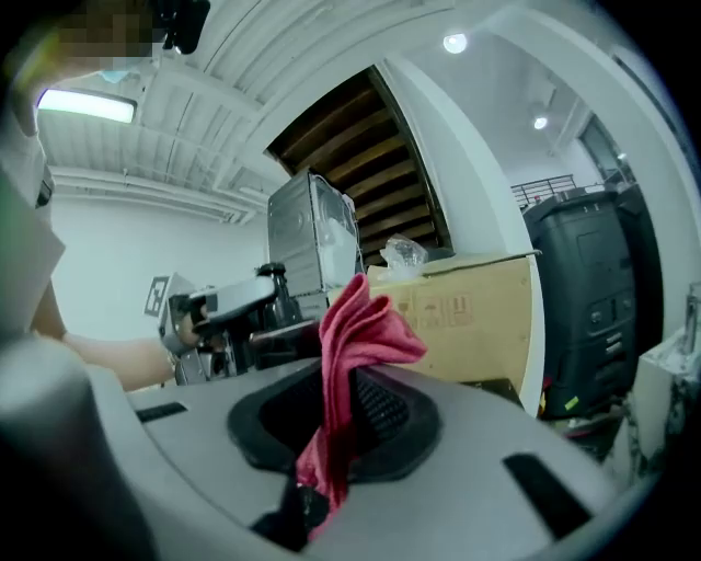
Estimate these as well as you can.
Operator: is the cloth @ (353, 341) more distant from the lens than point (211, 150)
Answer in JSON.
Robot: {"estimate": false}
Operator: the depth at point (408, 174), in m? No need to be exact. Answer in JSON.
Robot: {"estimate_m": 1.5}
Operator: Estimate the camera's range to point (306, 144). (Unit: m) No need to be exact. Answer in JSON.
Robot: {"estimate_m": 1.4}
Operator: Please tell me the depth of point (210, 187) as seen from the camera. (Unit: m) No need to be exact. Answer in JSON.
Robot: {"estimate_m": 1.7}
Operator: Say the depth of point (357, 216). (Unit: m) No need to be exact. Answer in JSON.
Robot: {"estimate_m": 2.0}
